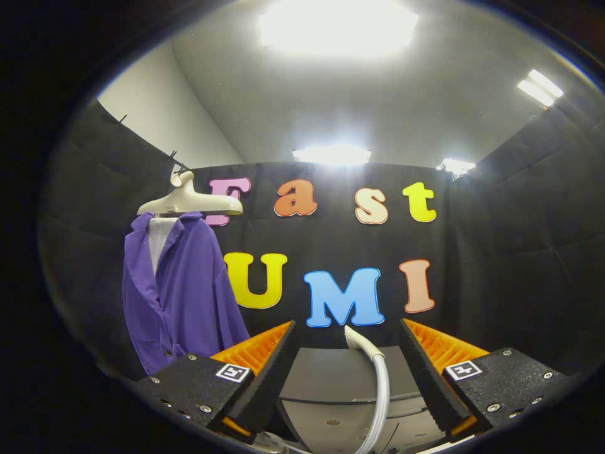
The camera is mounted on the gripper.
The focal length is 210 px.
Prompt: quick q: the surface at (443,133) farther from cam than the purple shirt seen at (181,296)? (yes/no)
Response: Yes

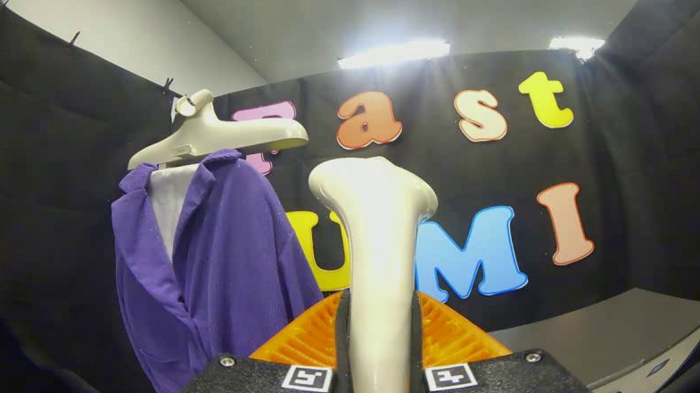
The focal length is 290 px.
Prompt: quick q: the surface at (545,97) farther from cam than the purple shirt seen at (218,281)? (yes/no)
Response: Yes

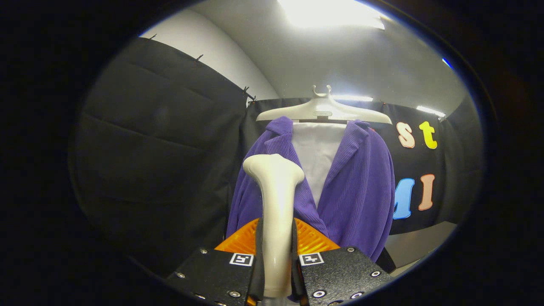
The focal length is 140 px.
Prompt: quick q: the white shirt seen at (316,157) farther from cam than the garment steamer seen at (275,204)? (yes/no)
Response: Yes

